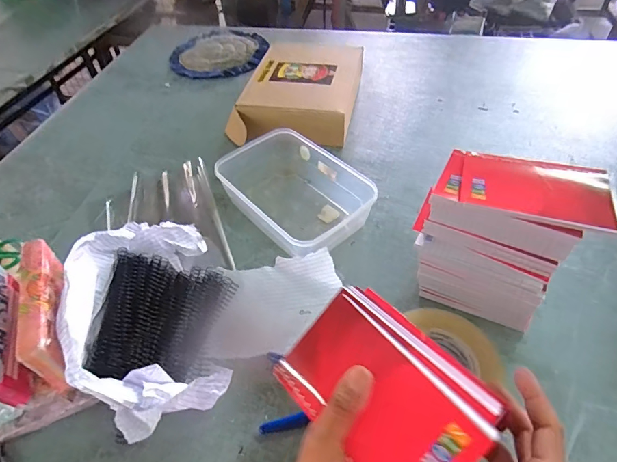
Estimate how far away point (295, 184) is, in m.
0.57
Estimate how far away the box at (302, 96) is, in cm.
80.1
